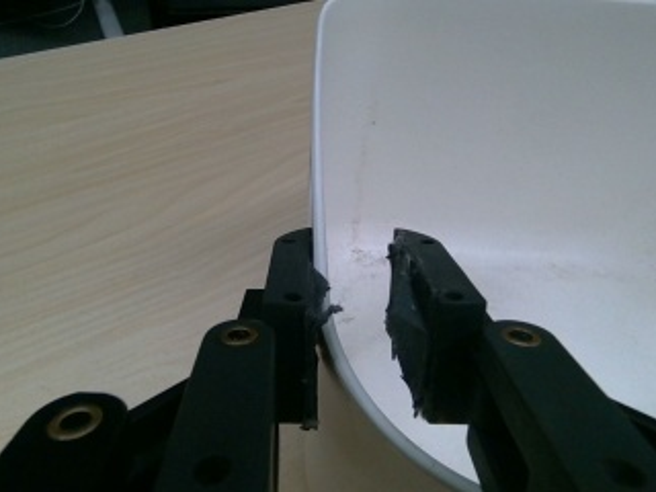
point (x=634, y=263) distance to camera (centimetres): 28
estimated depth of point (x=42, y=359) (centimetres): 22
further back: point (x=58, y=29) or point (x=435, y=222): point (x=58, y=29)
